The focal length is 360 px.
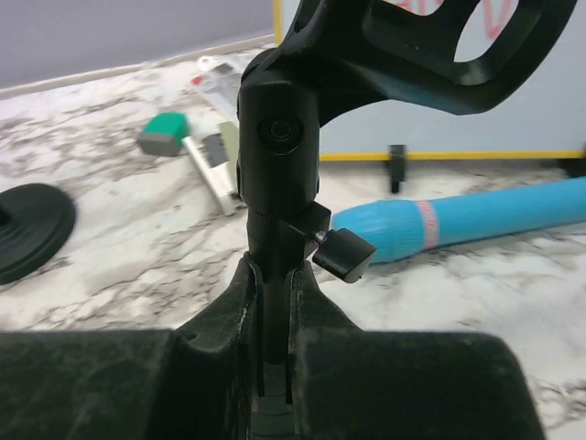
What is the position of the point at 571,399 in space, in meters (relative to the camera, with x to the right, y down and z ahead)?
(0.160, 0.102, 0.205)

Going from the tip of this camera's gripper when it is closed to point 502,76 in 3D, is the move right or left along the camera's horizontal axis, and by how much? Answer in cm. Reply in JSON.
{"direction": "right", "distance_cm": 5.4}

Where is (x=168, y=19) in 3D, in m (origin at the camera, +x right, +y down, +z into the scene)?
(-0.183, -0.290, 0.509)

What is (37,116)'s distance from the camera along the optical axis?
476mm

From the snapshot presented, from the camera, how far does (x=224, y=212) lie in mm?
315

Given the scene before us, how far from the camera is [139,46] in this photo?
53.0 cm

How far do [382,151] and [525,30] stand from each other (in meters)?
0.231

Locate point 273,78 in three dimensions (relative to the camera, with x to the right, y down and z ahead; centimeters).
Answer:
(-0.6, -3.5, 8.8)

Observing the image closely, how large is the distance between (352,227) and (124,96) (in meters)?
0.394

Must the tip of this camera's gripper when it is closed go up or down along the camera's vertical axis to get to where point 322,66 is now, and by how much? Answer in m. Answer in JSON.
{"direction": "up", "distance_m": 0.057}

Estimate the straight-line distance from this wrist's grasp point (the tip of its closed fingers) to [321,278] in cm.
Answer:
13.0

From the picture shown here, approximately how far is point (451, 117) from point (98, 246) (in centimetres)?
32.6

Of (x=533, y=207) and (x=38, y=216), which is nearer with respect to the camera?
(x=533, y=207)

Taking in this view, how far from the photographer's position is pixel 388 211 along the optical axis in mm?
251

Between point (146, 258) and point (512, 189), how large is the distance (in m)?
0.298

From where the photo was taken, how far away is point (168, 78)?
0.493 meters

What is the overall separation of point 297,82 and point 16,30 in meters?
0.607

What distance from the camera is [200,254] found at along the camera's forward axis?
303mm

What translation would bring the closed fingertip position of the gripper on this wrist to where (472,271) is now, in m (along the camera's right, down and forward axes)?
(0.135, 0.016, 0.112)

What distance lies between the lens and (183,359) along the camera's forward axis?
0.040 m

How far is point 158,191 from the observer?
0.356 meters

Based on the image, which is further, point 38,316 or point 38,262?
point 38,262

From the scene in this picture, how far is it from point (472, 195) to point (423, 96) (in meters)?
0.205

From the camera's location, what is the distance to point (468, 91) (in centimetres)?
8.3

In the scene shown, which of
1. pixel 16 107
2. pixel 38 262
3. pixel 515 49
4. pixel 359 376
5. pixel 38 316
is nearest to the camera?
pixel 359 376

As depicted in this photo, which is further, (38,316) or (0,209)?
(0,209)

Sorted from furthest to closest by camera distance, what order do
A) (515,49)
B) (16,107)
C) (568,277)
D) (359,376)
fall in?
(16,107) → (568,277) → (515,49) → (359,376)
